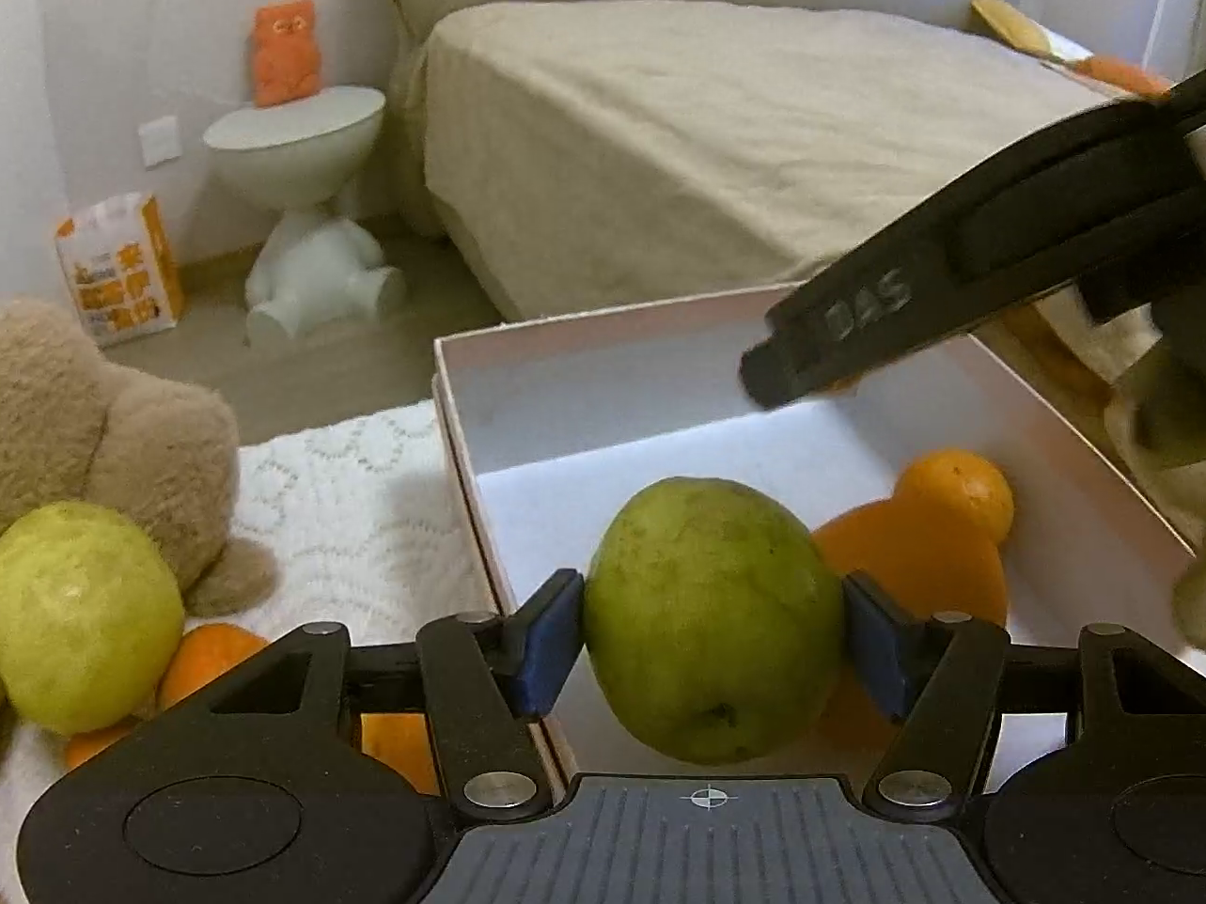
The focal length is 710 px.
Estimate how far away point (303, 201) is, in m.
1.05
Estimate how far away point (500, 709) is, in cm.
7.6
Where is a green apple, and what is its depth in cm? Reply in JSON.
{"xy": [712, 599], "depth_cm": 11.7}
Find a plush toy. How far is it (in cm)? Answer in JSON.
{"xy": [105, 425], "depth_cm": 14.6}
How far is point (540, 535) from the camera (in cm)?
24.4
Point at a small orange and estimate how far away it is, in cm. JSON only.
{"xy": [211, 649], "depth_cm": 14.6}
